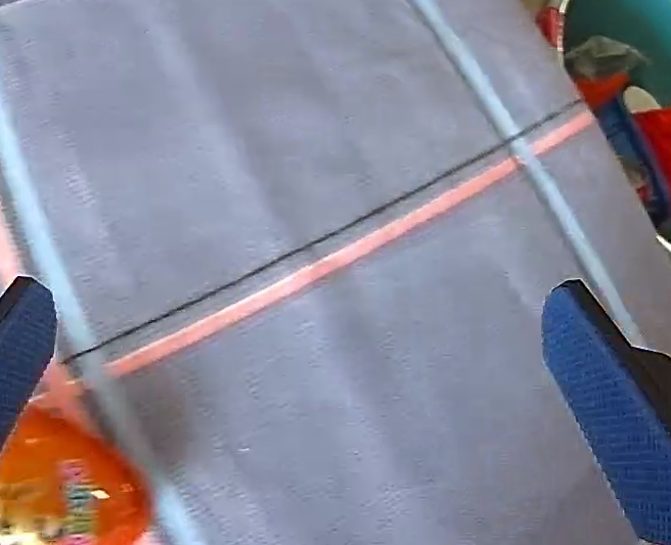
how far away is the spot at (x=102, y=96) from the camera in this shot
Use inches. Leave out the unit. 7.1
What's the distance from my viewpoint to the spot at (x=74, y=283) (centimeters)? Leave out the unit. 16.5
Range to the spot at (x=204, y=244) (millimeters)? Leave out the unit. 179
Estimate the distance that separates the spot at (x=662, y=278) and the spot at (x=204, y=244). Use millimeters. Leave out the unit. 174
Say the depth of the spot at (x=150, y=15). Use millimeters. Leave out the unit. 191
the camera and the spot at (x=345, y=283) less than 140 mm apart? no
